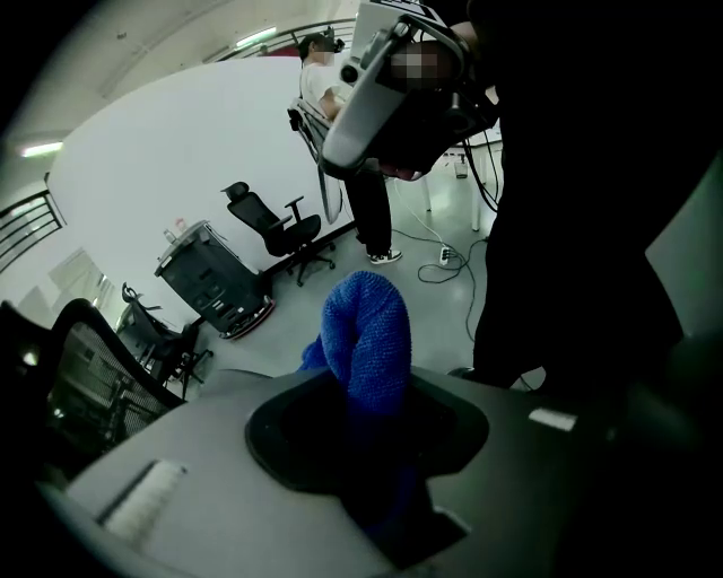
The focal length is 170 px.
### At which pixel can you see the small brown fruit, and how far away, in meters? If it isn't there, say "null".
null

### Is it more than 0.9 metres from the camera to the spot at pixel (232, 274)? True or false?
True.

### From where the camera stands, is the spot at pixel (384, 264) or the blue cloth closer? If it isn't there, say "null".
blue cloth

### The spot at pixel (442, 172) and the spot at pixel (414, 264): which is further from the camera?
spot at pixel (442, 172)

